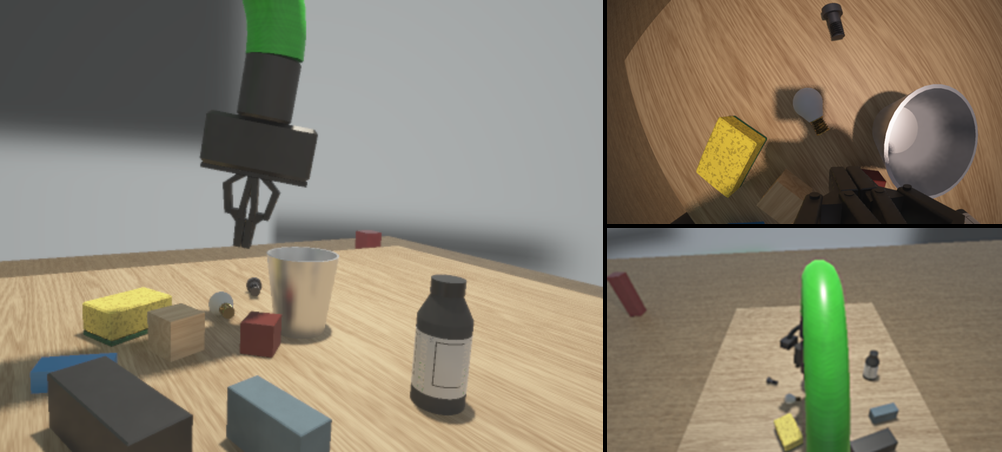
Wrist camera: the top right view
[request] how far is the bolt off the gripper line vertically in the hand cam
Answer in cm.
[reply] up 14.4
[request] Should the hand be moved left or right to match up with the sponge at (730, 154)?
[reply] left
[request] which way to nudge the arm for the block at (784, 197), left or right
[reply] left
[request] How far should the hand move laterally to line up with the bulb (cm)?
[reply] left 1.8
